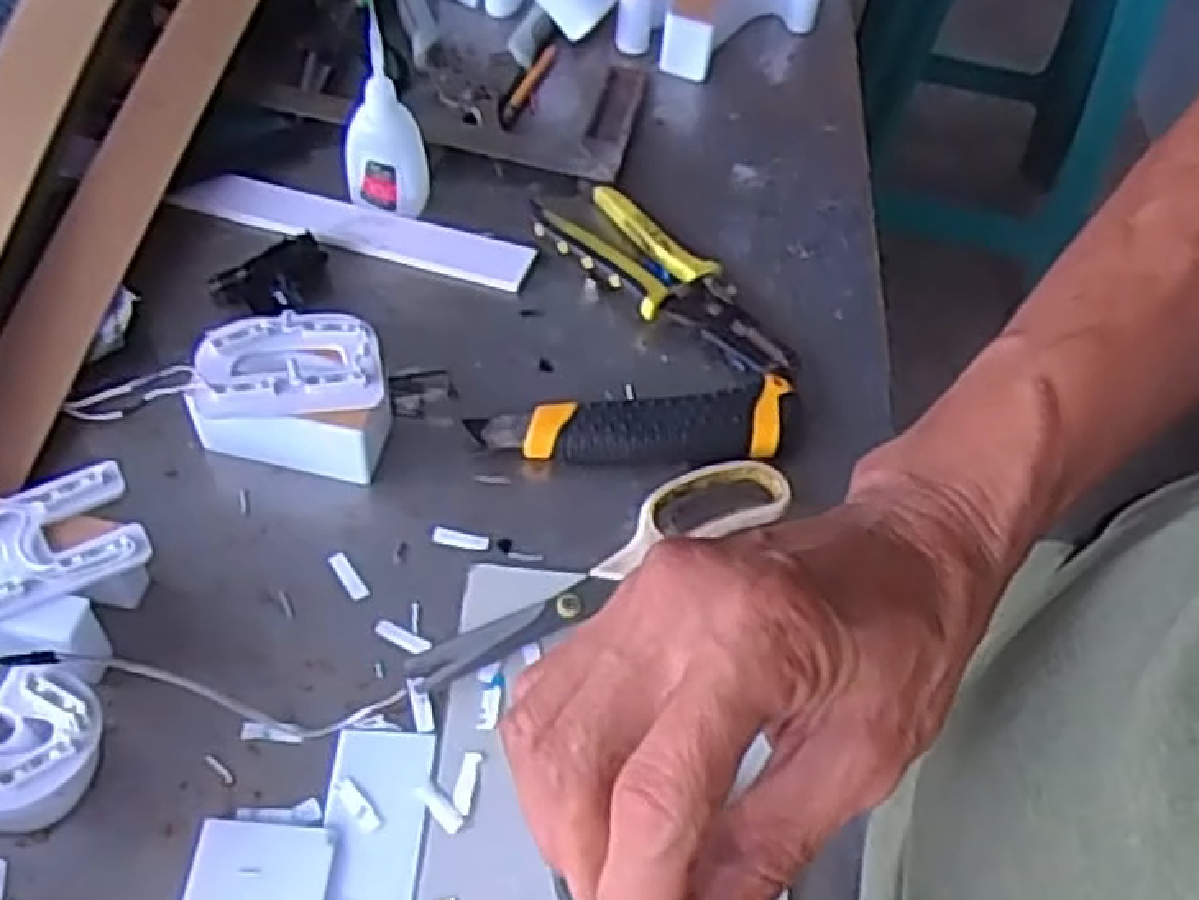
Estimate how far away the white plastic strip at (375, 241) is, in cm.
63.5
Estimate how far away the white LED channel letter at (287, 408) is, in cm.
53.9
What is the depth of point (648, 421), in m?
0.550
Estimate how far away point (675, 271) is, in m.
0.613
